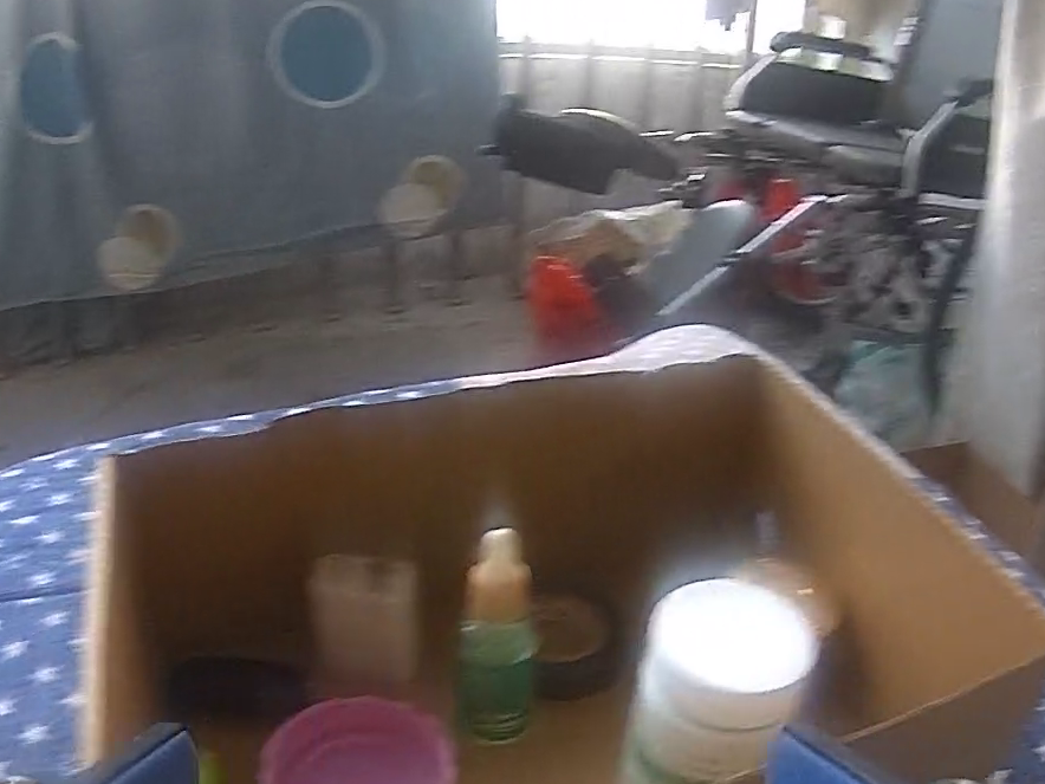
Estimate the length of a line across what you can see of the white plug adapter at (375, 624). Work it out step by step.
True size ≈ 4.9 cm
Endpoints: (311, 627), (418, 623)
Size in the image = √((418 - 311)² + (627 - 623)²) = 107 px
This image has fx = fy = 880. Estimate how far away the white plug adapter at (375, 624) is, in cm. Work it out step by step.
Depth = focal length · true size / size in the image = 880 · 4.9 / 107 = 40.3 cm
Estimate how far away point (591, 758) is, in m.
0.365
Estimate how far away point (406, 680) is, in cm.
39.4
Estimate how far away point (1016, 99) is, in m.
0.944
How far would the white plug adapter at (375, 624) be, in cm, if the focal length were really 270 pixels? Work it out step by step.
Depth = focal length · true size / size in the image = 270 · 4.9 / 107 = 12.4 cm
